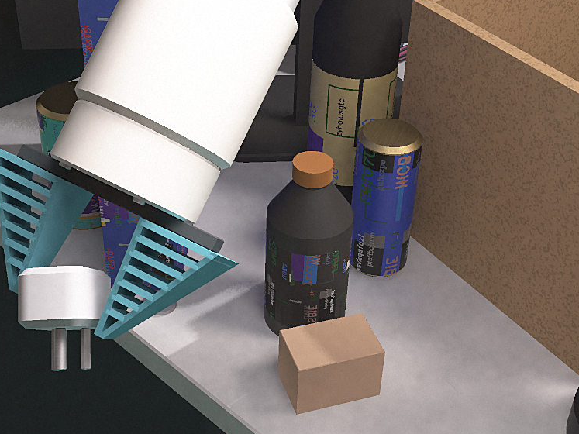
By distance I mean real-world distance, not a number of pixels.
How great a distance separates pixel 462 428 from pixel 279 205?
21.1 cm

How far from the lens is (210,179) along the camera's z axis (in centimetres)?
38.2

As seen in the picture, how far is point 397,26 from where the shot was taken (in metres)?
0.797

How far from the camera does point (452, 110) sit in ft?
2.533

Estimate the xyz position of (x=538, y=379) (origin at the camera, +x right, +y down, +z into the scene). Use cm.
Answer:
(19.3, 12.6, 73.8)

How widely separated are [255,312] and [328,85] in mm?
204

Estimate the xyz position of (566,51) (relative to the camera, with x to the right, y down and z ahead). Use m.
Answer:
(0.263, -0.157, 0.903)

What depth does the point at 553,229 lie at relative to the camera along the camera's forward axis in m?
0.716

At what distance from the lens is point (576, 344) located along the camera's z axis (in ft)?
2.409

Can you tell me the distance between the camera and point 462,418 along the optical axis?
2.306 feet

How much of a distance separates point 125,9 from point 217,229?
1.693 feet

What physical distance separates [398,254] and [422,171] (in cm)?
7.7

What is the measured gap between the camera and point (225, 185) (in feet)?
3.067

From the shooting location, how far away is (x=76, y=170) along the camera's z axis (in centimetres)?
38.9

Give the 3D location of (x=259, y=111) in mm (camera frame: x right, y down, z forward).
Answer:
(-33, -114, 1031)

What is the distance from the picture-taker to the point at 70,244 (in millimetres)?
853

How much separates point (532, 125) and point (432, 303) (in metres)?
0.185
